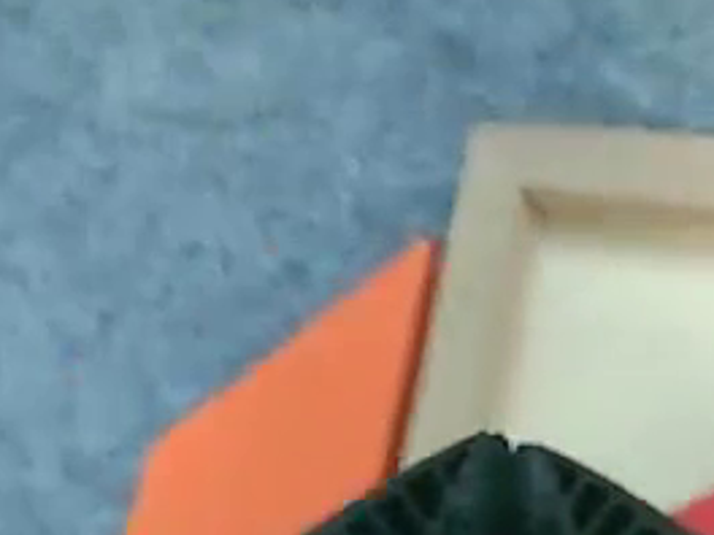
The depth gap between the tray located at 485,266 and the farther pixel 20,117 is 2.2 in.
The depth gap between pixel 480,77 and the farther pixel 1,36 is 1.8 in.
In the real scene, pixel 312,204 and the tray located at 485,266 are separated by 1.4 in, point to point.
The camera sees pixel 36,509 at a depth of 7.6 in.
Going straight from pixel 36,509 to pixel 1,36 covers 3.2 in.
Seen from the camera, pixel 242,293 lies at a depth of 7.3 in.
